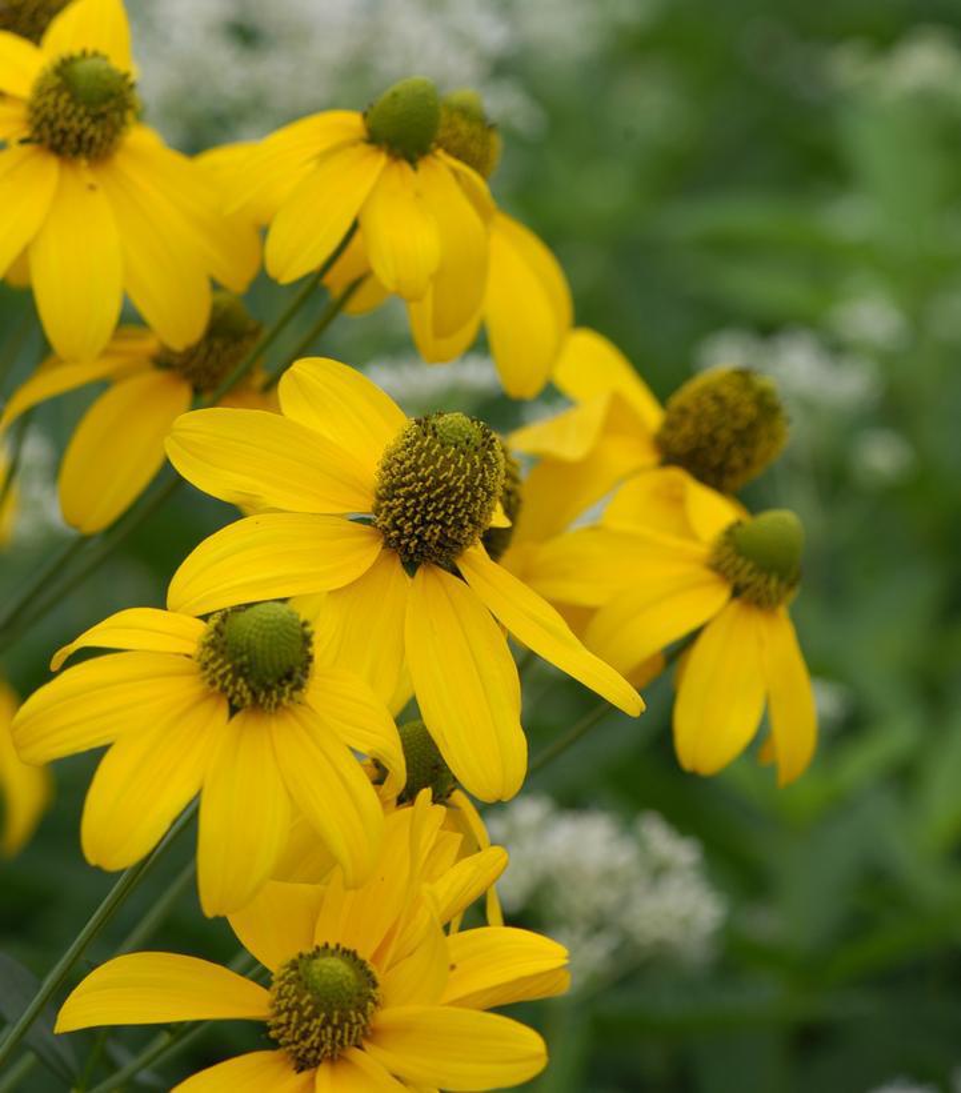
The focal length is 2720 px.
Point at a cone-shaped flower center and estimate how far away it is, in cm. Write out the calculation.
Location: (439, 487)
Endpoints: (405, 563), (468, 417)
Apparent span = √((468 − 405)² + (563 − 417)²) = 159 px
True span ≈ 2.4 cm
Distance = focal length × true span ÷ apparent span = 2720 × 2.4 ÷ 159 = 41.1 cm
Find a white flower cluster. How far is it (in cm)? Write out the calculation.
Location: (607, 887)
Endpoints: (489, 825), (716, 937)
Apparent span = √((716 − 489)² + (937 − 825)²) = 253 px
True span ≈ 5.5 cm
Distance = focal length × true span ÷ apparent span = 2720 × 5.5 ÷ 253 = 59.1 cm
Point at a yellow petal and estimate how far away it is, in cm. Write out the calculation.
Location: (464, 684)
Endpoints: (427, 564), (501, 799)
Apparent span = √((501 − 427)² + (799 − 564)²) = 246 px
True span ≈ 3.6 cm
Distance = focal length × true span ÷ apparent span = 2720 × 3.6 ÷ 246 = 39.8 cm
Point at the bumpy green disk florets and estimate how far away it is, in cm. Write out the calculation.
Location: (321, 1004)
Endpoints: (293, 1067), (352, 949)
Apparent span = √((352 − 293)² + (1067 − 949)²) = 132 px
True span ≈ 1.8 cm
Distance = focal length × true span ÷ apparent span = 2720 × 1.8 ÷ 132 = 37.1 cm
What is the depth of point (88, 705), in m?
0.375
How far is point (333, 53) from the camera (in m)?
0.766
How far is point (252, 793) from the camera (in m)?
0.371
